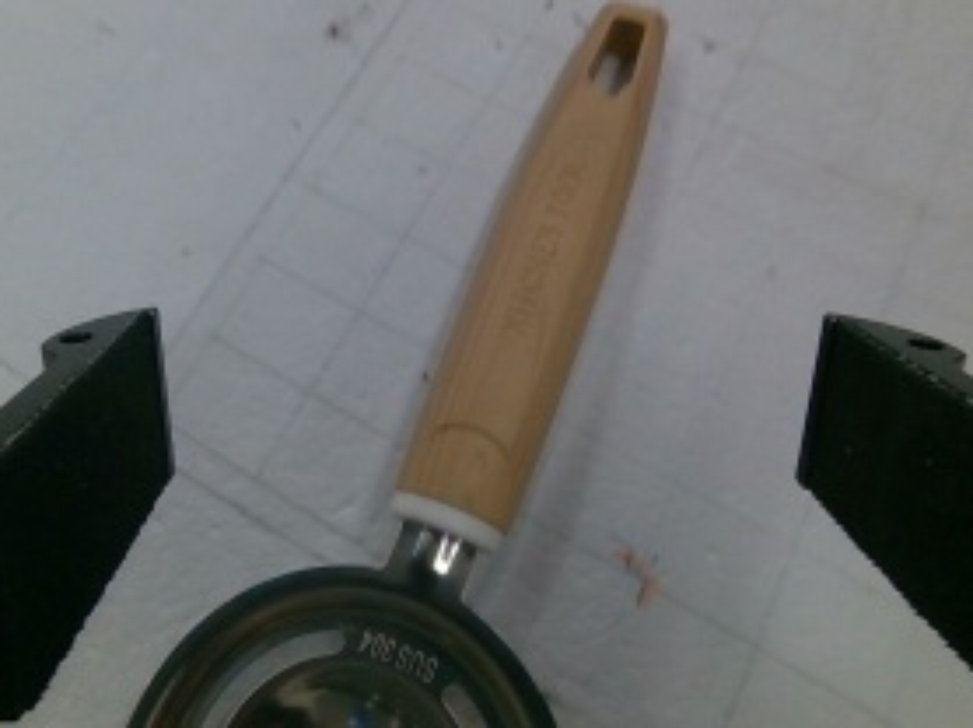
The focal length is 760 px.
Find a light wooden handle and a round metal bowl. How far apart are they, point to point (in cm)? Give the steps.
Light wooden handle: at (544, 264), depth ≈ 14.3 cm
Round metal bowl: at (344, 677), depth ≈ 12.7 cm
Gap in the image plane ≈ 7.9 cm
Depth gap = 14.3 − 12.7 = 1.6 cm
Distance = √(gap in the image plane² + depth gap²) = √(7.9² + 1.6²) = 8.1 cm
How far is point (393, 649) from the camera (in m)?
0.127
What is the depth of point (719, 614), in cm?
13.8
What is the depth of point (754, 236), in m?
0.163
